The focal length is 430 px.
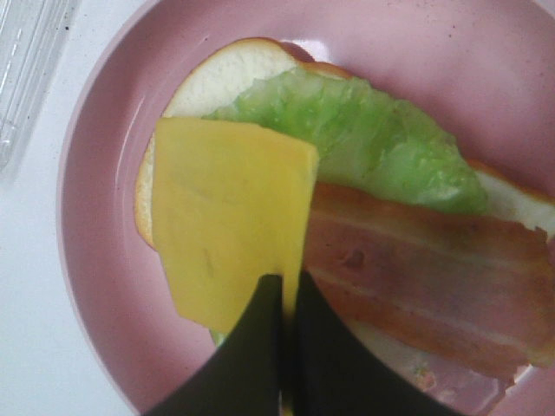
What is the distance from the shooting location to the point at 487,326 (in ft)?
0.420

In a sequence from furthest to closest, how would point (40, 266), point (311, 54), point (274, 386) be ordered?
point (40, 266), point (311, 54), point (274, 386)

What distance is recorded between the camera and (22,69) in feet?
0.666

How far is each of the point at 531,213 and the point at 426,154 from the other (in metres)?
0.038

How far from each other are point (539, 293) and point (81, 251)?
0.163 metres

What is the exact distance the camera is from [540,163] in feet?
0.476

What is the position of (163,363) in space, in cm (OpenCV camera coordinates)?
(-5.0, 7.5, 19.2)

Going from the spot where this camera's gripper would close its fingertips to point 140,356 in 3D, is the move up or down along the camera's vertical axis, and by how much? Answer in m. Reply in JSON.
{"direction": "down", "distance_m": 0.039}

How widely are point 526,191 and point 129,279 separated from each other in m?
0.157

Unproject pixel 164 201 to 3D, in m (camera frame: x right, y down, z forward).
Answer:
(-0.040, 0.003, 0.152)

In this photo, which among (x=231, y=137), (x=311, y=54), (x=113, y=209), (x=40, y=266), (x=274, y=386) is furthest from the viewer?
(x=40, y=266)

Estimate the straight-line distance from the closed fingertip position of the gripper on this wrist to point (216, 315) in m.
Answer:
0.035

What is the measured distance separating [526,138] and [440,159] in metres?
0.036

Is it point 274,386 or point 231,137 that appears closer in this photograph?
point 274,386

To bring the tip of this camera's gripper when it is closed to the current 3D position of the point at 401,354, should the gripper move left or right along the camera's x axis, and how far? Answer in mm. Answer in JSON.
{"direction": "right", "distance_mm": 40}

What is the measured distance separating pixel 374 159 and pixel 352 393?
0.085 metres

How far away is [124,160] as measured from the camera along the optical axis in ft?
0.595

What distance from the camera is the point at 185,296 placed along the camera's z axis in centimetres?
15.6

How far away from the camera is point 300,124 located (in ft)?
0.459

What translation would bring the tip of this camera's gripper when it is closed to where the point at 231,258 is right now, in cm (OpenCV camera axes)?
(-1.5, -1.1, 1.4)

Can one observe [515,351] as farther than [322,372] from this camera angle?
Yes

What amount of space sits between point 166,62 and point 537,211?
0.139 m

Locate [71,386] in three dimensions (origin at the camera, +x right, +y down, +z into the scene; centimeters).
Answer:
(-11.0, 10.4, 23.5)

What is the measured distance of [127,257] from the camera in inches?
7.48

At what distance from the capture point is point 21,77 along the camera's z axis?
0.670 ft

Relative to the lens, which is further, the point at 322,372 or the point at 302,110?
the point at 302,110

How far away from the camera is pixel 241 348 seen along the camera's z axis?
8.1 centimetres
